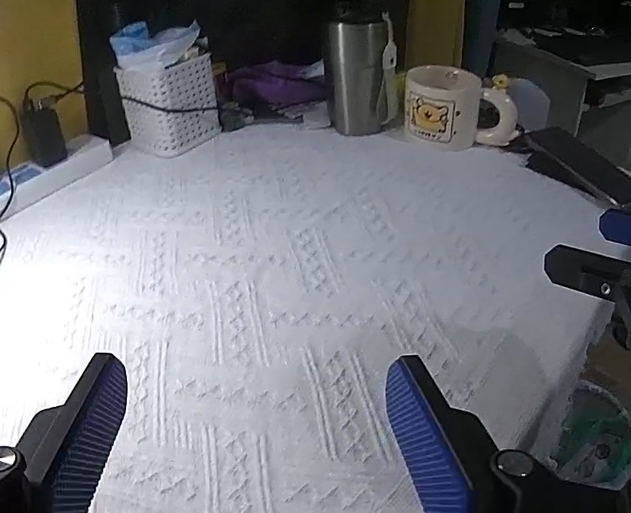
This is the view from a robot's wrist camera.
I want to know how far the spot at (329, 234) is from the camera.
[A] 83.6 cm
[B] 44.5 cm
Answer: B
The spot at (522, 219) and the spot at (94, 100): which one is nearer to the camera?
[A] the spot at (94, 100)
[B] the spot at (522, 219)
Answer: B
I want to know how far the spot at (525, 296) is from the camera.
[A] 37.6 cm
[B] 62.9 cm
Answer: A
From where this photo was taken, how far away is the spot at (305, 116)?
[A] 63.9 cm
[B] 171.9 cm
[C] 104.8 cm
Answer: A
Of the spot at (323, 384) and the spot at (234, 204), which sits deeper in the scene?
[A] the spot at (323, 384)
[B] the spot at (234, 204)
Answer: B
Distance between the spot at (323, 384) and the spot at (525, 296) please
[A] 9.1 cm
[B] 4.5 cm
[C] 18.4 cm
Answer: C
